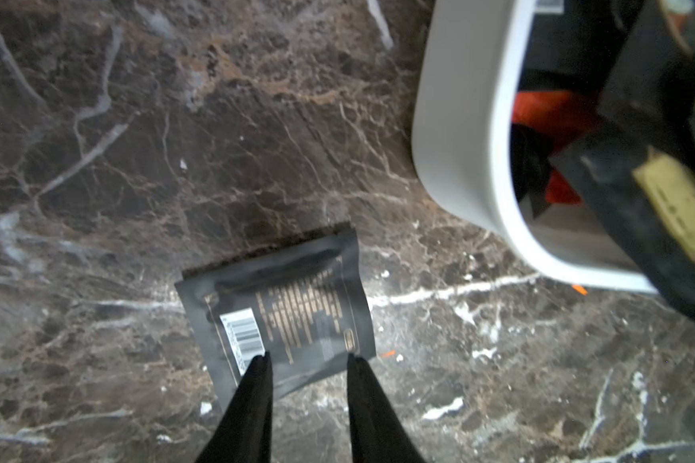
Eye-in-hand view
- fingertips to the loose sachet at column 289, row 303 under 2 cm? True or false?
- False.
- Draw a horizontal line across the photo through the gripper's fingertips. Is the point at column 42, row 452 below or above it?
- Below.
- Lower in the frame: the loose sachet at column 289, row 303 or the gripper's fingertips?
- The gripper's fingertips.
